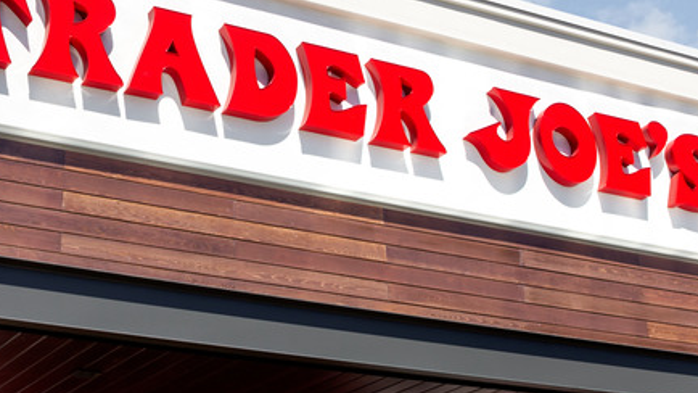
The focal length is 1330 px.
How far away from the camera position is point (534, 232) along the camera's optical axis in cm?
1135

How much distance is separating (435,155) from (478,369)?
3231mm

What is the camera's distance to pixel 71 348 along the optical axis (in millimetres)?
7278

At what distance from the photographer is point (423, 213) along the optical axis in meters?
10.8

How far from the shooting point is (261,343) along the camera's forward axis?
23.8ft

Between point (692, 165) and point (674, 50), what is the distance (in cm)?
115

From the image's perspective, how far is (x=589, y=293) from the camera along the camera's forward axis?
11428mm

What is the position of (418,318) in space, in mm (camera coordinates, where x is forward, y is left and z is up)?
(7762, -406, -704)

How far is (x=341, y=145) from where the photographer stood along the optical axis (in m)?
10.5

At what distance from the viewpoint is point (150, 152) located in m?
9.61

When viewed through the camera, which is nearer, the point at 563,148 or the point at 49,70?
the point at 49,70

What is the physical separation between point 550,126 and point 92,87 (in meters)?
4.17

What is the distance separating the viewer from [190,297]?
23.3 feet

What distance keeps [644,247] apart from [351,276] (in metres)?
3.11

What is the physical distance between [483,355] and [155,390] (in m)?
2.05

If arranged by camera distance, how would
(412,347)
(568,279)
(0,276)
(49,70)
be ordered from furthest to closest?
1. (568,279)
2. (49,70)
3. (412,347)
4. (0,276)

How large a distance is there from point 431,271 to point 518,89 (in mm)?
2003

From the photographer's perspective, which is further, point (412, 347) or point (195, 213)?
point (195, 213)

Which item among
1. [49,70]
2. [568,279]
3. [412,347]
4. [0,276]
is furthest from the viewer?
[568,279]

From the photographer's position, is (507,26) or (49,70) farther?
(507,26)

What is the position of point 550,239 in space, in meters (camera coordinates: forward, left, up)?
(11.43, -1.72, -0.36)

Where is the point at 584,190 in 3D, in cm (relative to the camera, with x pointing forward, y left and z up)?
(1172, -207, 5)

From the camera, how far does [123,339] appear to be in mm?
6900
